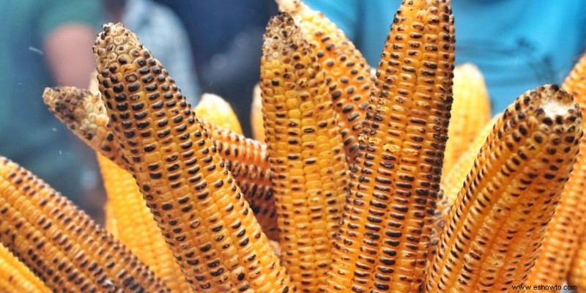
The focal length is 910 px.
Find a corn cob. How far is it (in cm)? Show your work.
Pixel: (223, 139)
Endpoints: (43, 97), (269, 185)
Size in pixels = sqrt((269 - 43)^2 + (185 - 97)^2) = 243 px
Physical size ≈ 15.0 cm
Distance = focal length * physical size / size in pixels = 910 * 15.0 / 243 = 56.2 cm
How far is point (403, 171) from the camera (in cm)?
47.9
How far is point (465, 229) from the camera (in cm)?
46.9
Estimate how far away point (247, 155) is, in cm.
56.9
